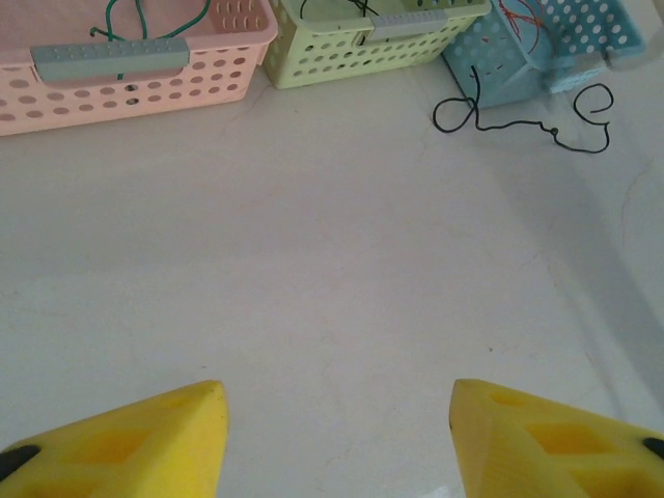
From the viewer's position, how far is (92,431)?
2.75 inches

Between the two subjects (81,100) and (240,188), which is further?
(240,188)

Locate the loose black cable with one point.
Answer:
(554, 131)

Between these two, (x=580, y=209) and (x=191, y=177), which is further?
(x=580, y=209)

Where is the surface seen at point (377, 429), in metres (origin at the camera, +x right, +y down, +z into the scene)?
(0.032, 0.131, 0.296)

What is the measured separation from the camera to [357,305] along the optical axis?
320mm

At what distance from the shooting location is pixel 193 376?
10.39 inches

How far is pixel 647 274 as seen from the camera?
45.8 cm

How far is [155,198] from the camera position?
0.290 meters

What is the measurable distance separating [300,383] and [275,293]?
6.6cm

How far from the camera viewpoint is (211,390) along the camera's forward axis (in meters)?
0.085

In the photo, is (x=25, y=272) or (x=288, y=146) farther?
(x=288, y=146)

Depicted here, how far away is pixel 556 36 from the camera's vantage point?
515 mm

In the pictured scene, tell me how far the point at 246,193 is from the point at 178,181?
5.0 cm

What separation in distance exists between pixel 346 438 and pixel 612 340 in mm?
302

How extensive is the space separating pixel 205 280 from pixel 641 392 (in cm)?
42.7

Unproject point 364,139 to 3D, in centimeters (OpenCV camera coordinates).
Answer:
(2.9, -9.9, 37.3)

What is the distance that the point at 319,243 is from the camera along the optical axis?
325 millimetres

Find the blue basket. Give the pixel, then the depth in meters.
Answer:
(581, 31), 0.491 meters
